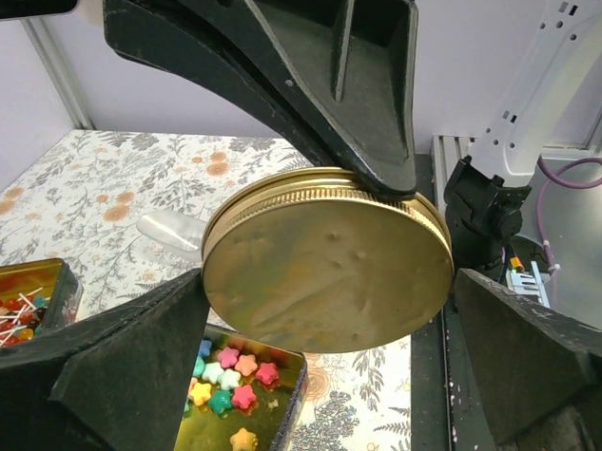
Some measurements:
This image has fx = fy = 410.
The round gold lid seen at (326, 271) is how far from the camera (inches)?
The depth is 4.8 inches.

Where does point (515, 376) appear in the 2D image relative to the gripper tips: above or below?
In the 2D image, point (515, 376) is below the gripper tips.

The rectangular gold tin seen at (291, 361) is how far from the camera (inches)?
The depth is 17.0 inches.

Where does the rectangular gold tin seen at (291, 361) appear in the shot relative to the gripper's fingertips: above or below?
In the shot, the rectangular gold tin seen at (291, 361) is below the gripper's fingertips.

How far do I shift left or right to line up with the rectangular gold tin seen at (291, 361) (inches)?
I'd say 1.9 inches left.

